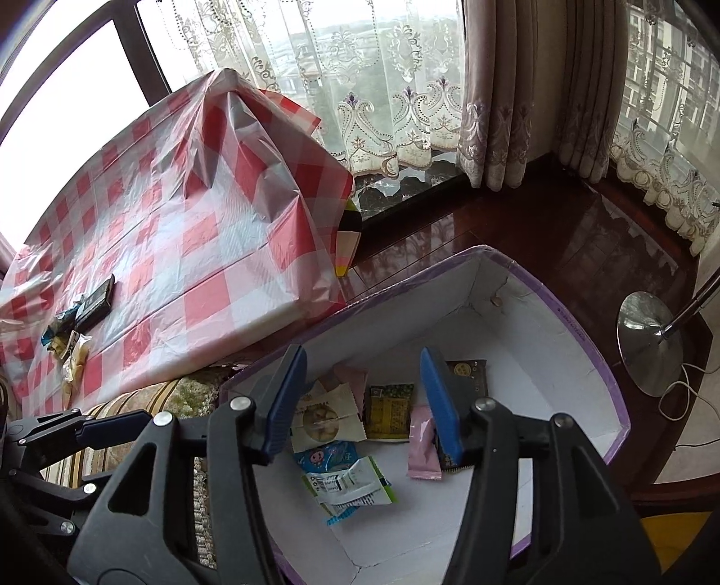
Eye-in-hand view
[request] Is point 198,122 more distant from the camera than 50 centimetres?
[reply] No
[request] quick q: point 444,233 farther from cam than point 487,291?
[reply] Yes
[request] How far away does point 528,274 sit from the point where this was shot, in cm?
[reply] 22.7 centimetres
[request] Please compute the straight-line distance between point 444,233 and point 442,208. (in cm)
[reply] 15.2 centimetres
[request] How far off is point 589,248 from whoever took this picture, in cm?
[reply] 95.1 centimetres
